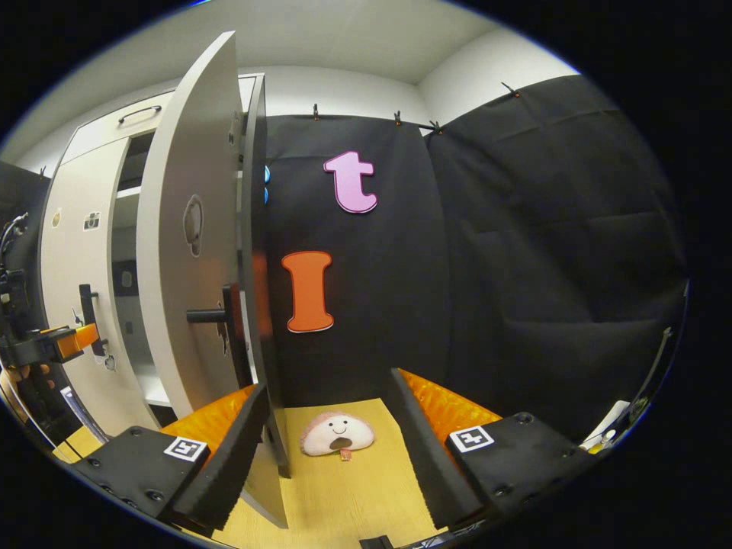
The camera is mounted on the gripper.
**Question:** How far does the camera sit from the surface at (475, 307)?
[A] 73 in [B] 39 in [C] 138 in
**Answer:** [B]

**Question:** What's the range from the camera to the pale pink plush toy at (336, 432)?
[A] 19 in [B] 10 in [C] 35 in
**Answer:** [A]

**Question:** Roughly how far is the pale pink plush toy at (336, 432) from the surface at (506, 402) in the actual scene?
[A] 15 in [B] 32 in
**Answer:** [B]

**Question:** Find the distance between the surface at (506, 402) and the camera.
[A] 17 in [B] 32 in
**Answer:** [B]

